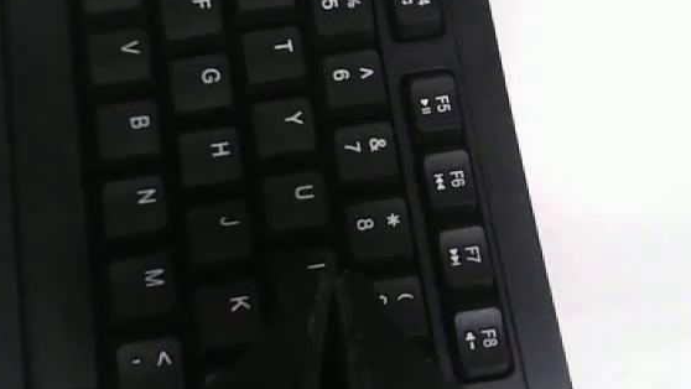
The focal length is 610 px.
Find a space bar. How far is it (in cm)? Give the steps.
Pixel: (50, 197)
Edge pixels: (17, 171), (80, 167)
Size in pixels = √((80 − 17)² + (171 − 167)²) = 63 px
Physical size ≈ 1.5 cm
Distance = focal length × physical size ÷ size in pixels = 610 × 1.5 ÷ 63 = 14.5 cm
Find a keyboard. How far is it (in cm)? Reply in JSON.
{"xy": [202, 104], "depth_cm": 15.0}
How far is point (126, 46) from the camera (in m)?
0.152
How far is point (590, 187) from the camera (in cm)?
16.8
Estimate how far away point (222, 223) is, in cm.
14.5
